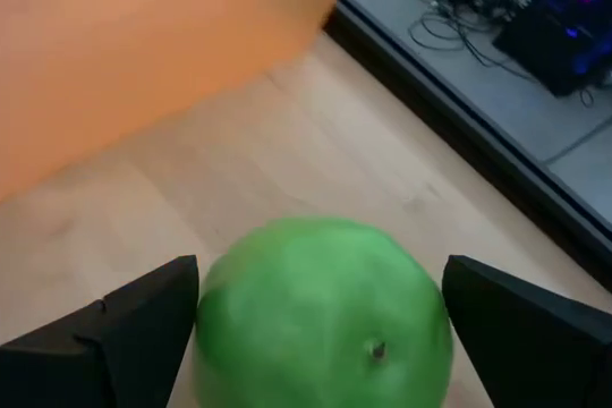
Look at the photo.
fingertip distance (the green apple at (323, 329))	31 mm
